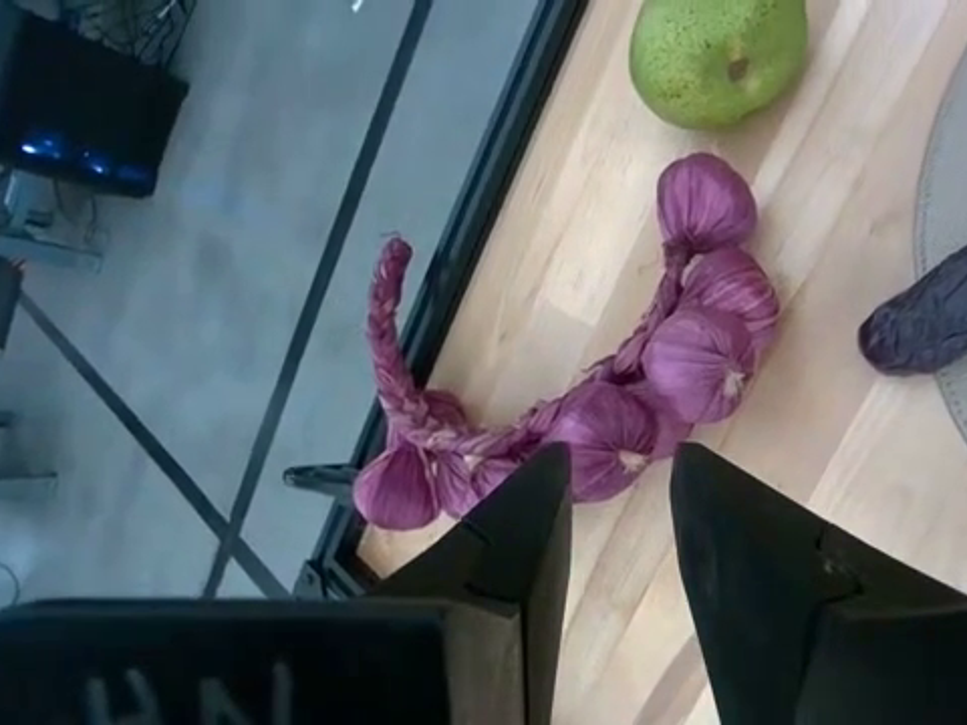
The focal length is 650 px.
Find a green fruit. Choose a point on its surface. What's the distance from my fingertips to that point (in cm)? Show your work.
Where the fingertips would meet: at (618, 483), depth ≈ 11.0 cm
Green fruit: at (716, 49), depth ≈ 28.2 cm
Forward = object depth − fingertip depth = 28.2 − 11.0 = 17.2 cm
Right of the fingertips ≈ 5.9 cm
Down from the fingertips ≈ -15.8 cm
Total distance = √(forward² + right² + down²) = √(17.2² + 5.9² + (-15.8)²) = 24.1 cm
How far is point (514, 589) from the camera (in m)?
0.063
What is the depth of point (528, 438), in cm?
32.5
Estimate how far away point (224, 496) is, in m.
2.150
